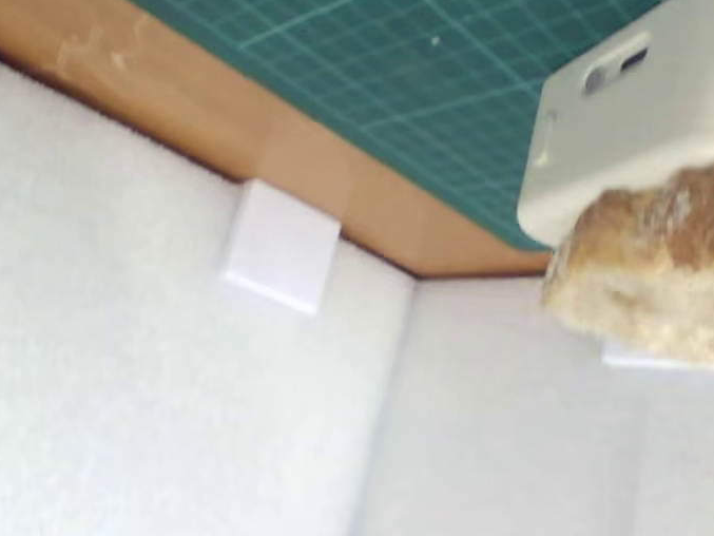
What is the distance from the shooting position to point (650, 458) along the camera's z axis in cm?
43.0

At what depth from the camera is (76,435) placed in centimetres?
43.9

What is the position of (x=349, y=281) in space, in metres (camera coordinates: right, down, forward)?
(-0.006, 0.009, 0.550)

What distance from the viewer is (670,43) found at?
0.767 feet

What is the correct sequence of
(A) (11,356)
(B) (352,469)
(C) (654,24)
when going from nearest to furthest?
(C) (654,24) < (A) (11,356) < (B) (352,469)

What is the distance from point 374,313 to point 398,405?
2.70 inches

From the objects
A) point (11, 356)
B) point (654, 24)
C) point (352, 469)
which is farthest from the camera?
point (352, 469)

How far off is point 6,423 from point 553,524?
30.2 centimetres

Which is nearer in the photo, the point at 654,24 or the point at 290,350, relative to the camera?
the point at 654,24

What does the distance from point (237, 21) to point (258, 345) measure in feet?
0.780

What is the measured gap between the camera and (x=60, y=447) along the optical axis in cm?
43.4

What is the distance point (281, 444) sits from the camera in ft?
1.709

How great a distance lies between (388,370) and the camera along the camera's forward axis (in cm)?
57.7

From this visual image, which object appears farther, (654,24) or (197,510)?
(197,510)

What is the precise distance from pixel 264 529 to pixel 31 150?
266mm

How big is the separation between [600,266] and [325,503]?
357mm

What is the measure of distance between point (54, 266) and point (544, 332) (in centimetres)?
29.0

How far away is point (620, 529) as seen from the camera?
43.2 centimetres

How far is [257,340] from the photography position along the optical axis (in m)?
0.508

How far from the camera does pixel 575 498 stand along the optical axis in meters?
0.456

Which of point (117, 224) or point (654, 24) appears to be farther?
point (117, 224)

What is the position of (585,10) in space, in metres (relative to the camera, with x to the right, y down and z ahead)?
(0.076, -0.086, 0.257)

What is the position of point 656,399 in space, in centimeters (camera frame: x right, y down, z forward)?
(16.9, 7.4, 43.7)
